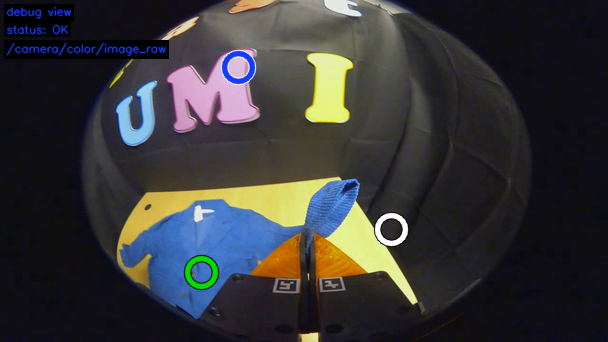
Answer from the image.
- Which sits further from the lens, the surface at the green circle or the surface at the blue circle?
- The surface at the blue circle
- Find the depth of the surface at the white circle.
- About 736 millimeters
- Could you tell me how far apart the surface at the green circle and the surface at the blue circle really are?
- About 685 millimeters
